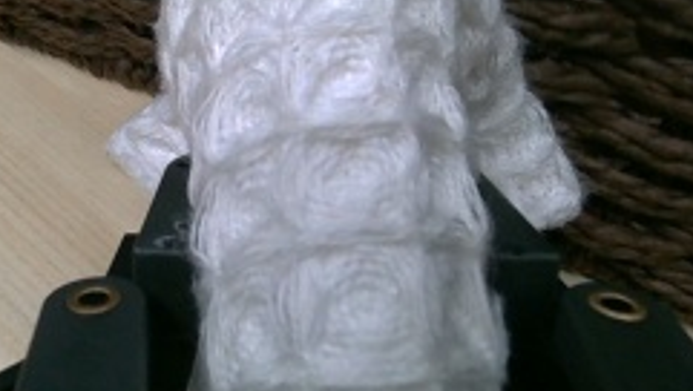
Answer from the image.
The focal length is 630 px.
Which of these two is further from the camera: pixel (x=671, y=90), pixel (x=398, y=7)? Pixel (x=671, y=90)
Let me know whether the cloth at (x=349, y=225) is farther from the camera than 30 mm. Yes
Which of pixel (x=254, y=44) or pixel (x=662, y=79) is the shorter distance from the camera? Pixel (x=254, y=44)
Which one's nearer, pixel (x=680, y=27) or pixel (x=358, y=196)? Pixel (x=358, y=196)
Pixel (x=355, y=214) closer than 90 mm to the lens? Yes
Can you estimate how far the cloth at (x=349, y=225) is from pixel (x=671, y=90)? About 62 mm
